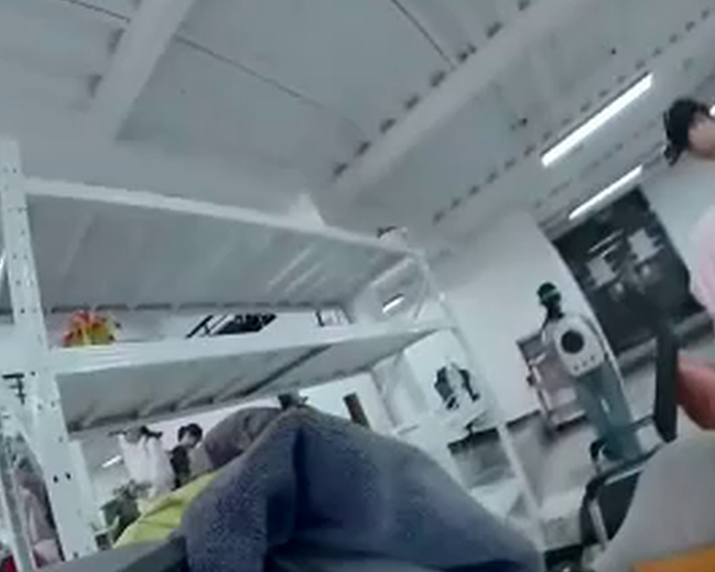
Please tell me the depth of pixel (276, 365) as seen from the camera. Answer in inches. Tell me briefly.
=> Measured from the camera, pixel (276, 365) is 55.2 inches away.
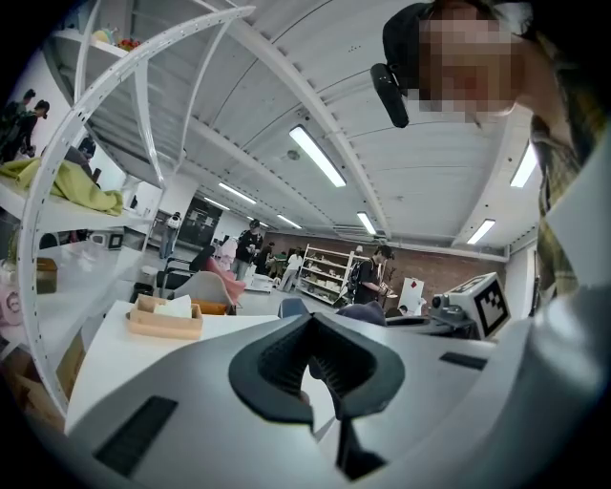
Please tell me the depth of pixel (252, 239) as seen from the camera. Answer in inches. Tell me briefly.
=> Measured from the camera, pixel (252, 239) is 104.5 inches away.
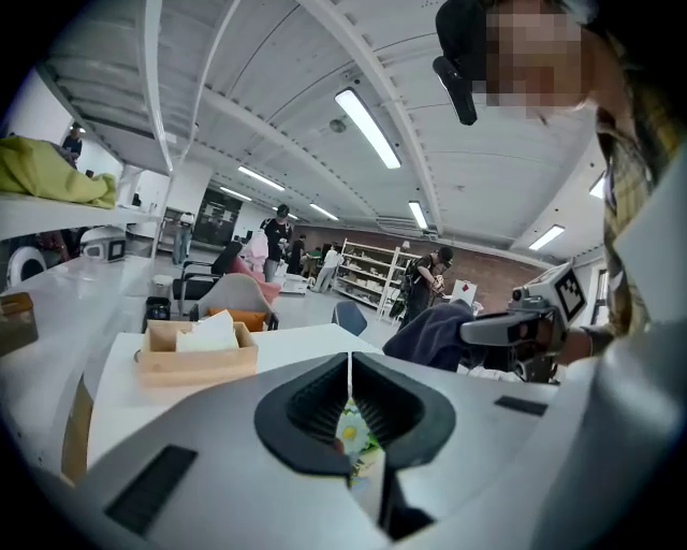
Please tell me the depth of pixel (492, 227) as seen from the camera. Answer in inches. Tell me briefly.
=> Measured from the camera, pixel (492, 227) is 117.7 inches away.
